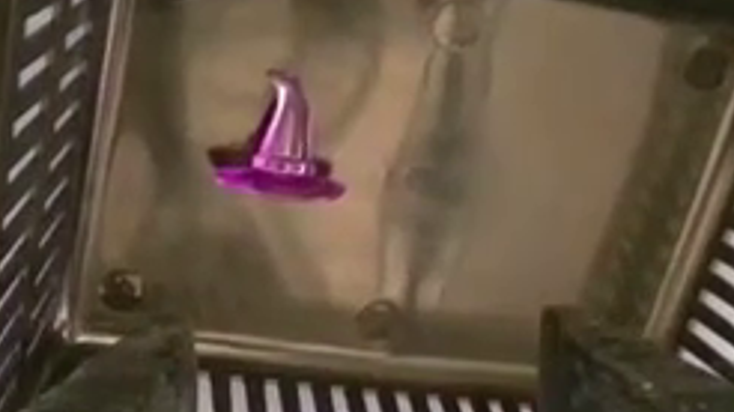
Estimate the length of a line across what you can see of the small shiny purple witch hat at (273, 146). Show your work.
Actual size ≈ 1.9 cm
Endpoints: (215, 170), (312, 131)
Size in the image = sqrt((312 - 215)^2 + (170 - 131)^2) = 105 px
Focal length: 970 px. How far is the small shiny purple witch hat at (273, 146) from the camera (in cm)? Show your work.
Distance = focal length * actual size / size in the image = 970 * 1.9 / 105 = 17.6 cm
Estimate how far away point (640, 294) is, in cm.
19.7
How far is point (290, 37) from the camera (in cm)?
17.0
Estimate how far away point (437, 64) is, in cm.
17.5
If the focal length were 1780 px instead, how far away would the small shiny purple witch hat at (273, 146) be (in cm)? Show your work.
Distance = focal length * actual size / size in the image = 1780 * 1.9 / 105 = 32.2 cm
